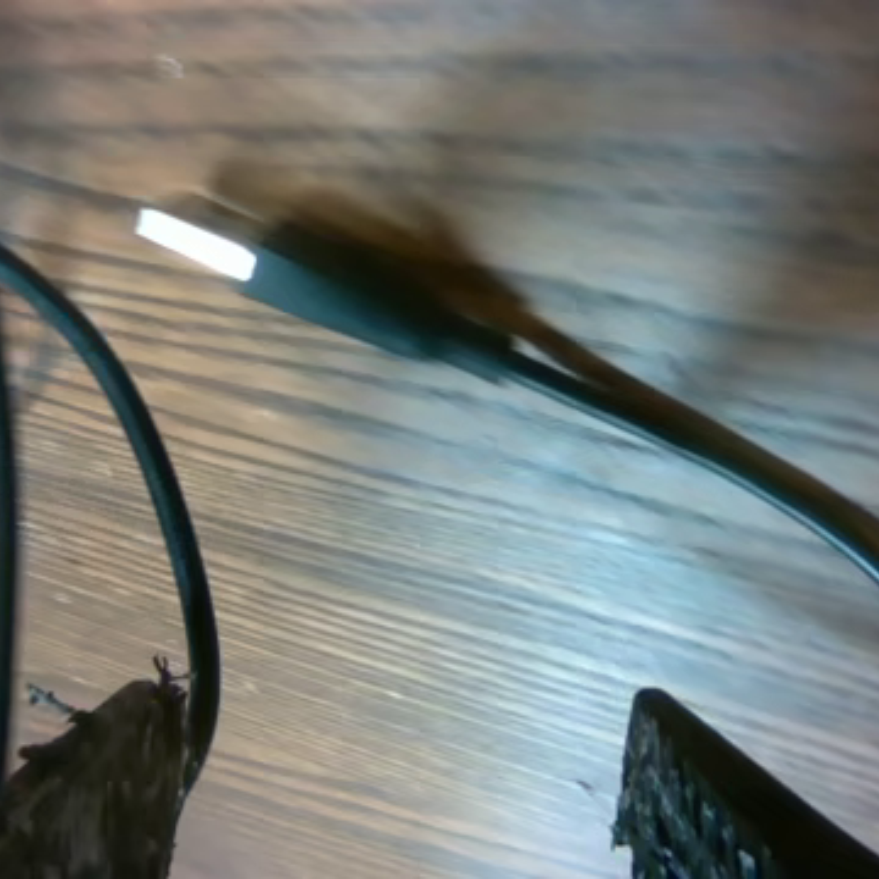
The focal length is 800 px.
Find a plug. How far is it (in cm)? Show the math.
Position in the image: (308, 269)
Edge pixels: (147, 208), (509, 348)
Apparent size = √((509 − 147)² + (348 − 208)²) = 388 px
Real size ≈ 5.8 cm
Depth = focal length × real size / apparent size = 800 × 5.8 / 388 = 12.0 cm
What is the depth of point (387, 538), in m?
0.145
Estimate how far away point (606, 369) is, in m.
0.108
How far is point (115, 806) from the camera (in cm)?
7.1
